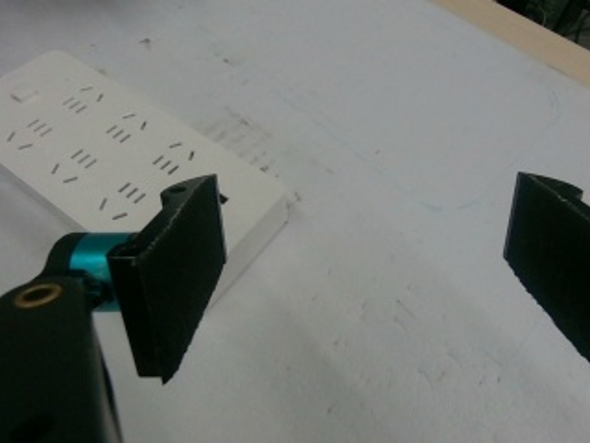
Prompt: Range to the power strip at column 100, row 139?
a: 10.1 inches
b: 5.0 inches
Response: a: 10.1 inches

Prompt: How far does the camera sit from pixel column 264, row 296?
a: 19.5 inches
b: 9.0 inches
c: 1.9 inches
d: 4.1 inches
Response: b: 9.0 inches

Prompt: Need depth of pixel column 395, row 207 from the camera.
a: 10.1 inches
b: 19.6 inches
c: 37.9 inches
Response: a: 10.1 inches

